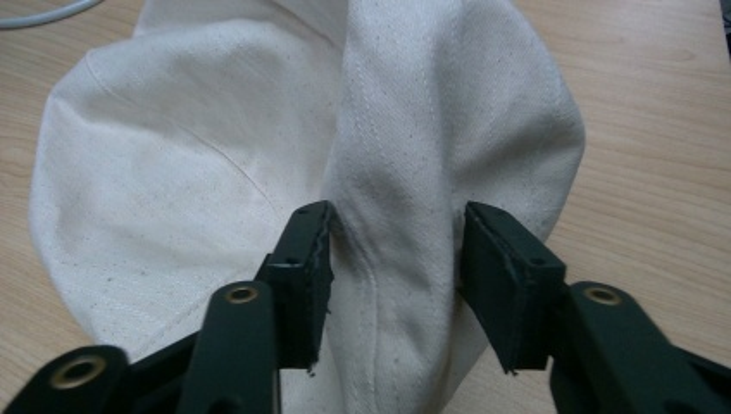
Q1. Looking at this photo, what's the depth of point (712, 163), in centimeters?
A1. About 19.9 centimeters

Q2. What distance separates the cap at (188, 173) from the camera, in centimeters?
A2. About 16.5 centimeters

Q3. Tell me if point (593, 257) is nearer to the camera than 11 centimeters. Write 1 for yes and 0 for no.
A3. 0

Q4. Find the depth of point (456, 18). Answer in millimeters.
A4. About 90 millimeters

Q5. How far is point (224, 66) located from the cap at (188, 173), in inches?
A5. About 1.9 inches

